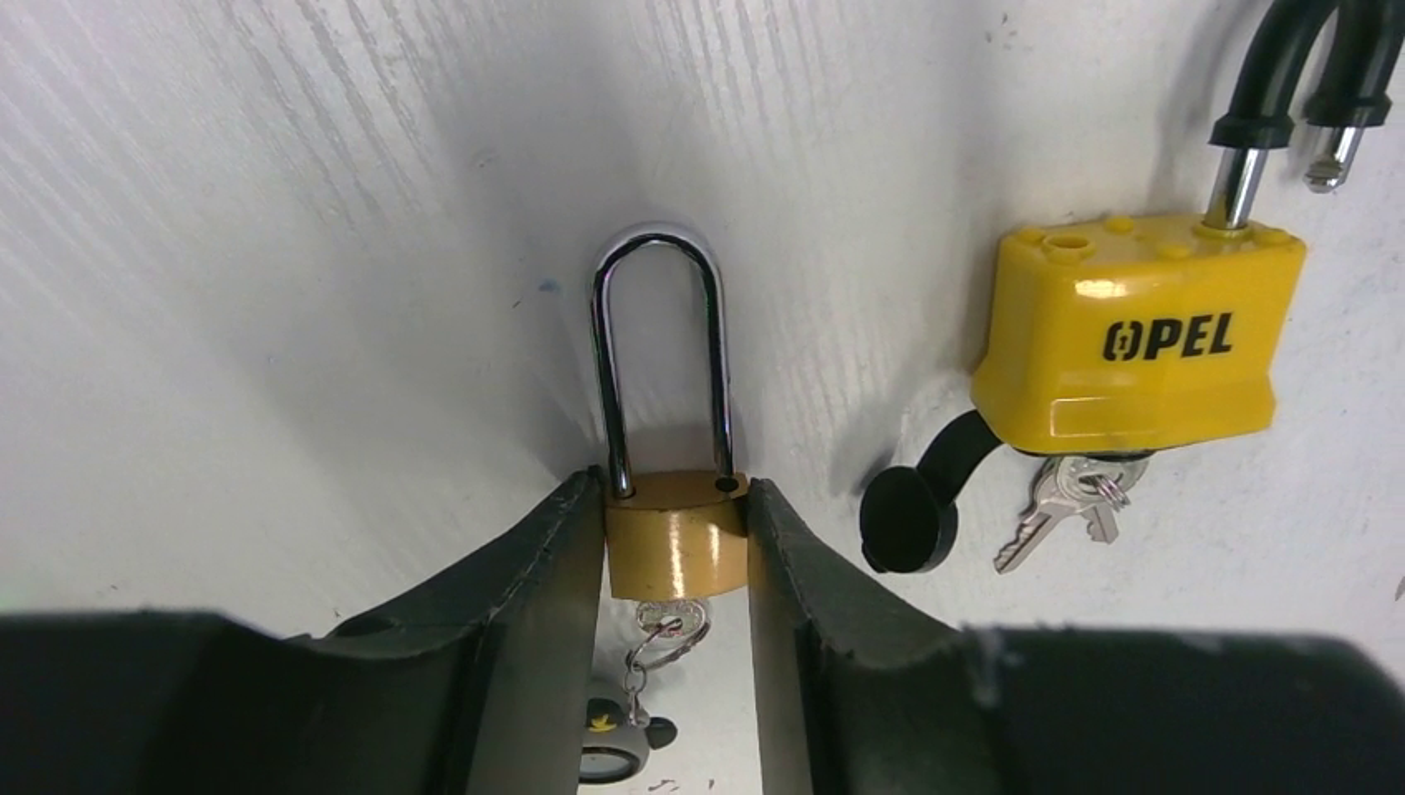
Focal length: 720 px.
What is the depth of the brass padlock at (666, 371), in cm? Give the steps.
Physical size ≈ 7.3 cm
Edge pixels: (657, 223), (681, 598)
Size in the image = √((681 - 657)² + (598 - 223)²) = 376 px
Depth = focal length × physical size / size in the image = 720 × 7.3 / 376 = 14.0 cm
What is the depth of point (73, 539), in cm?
13.9
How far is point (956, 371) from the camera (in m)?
0.148
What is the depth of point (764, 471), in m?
0.155
